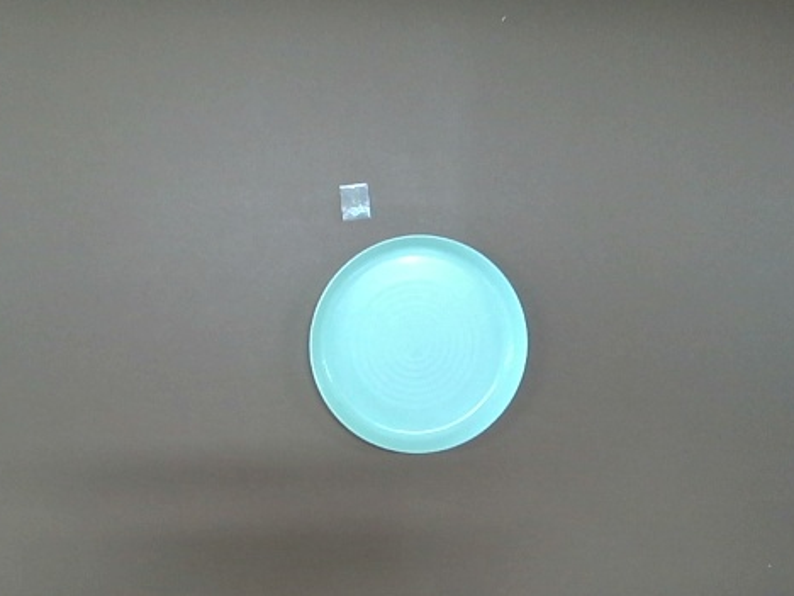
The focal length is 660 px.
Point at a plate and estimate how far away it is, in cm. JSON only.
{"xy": [419, 325], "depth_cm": 56.5}
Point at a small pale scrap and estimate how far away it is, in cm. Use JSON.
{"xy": [355, 194], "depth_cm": 55.7}
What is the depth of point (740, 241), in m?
0.559
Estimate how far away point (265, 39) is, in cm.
54.3
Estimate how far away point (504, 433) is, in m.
0.578
